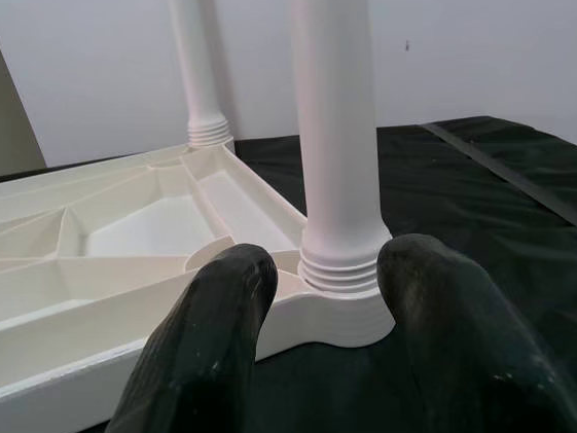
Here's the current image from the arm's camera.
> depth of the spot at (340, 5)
About 165 mm.
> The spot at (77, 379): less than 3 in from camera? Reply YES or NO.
NO
